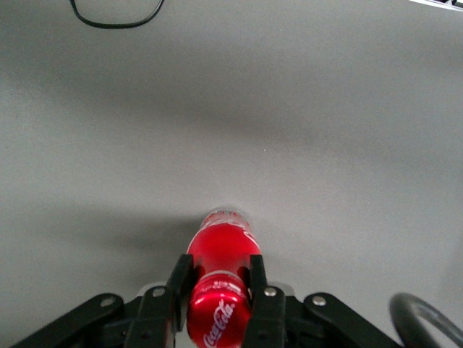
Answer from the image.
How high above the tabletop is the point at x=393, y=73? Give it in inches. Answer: 0.0
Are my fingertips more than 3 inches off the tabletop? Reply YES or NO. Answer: YES
